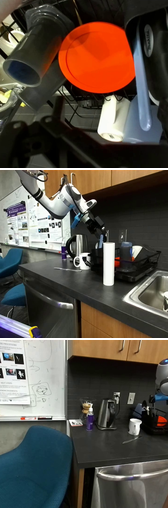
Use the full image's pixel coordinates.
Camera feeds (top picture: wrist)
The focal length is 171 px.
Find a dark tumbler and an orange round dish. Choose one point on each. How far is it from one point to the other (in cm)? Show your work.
Dark tumbler: pixel (27, 56), depth ≈ 25.8 cm
Orange round dish: pixel (97, 58), depth ≈ 34.7 cm
Offset across the image ≈ 11.5 cm
Depth offset = 34.7 - 25.8 = 8.9 cm
Total distance = √(offset across the image² + depth offset²) = √(11.5² + 8.9²) = 14.5 cm
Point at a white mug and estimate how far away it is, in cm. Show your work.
Pixel: (110, 119)
Edge pixels: (109, 140), (118, 96)
Span in pixels = √((118 - 109)² + (140 - 96)²) = 45 px
Actual span ≈ 12.2 cm
Depth = focal length · actual span / span in pixels = 171 · 12.2 / 45 = 46.4 cm
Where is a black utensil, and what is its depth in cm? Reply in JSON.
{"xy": [159, 60], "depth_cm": 18.9}
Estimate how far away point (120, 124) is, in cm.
42.1
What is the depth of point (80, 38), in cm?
32.8
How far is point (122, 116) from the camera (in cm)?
42.9
